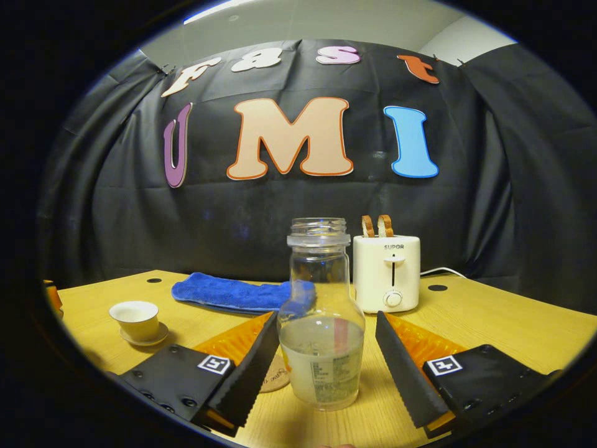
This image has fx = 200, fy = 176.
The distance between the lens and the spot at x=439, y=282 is 45.4 centimeters.
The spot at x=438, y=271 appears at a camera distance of 51.8 centimeters.
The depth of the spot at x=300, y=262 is 11.5 centimeters.
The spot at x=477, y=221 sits 47.9 centimeters from the camera.
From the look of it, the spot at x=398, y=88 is 49.8 centimeters from the camera.
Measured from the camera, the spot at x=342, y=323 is 10.4 centimeters away.
